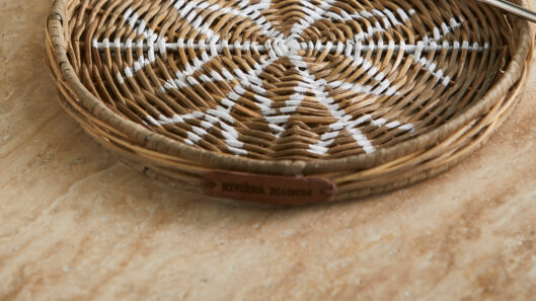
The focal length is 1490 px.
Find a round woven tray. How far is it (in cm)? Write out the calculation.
Position in the image: (286, 45)
Edges: (47, 32), (529, 57)
Apparent size = sqrt((529 - 47)^2 + (57 - 32)^2) = 483 px
True size: about 19.1 cm
Distance = focal length * true size / apparent size = 1490 * 19.1 / 483 = 58.9 cm
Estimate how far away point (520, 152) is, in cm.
54.9
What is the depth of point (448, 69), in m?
0.576
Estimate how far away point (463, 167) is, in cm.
54.4
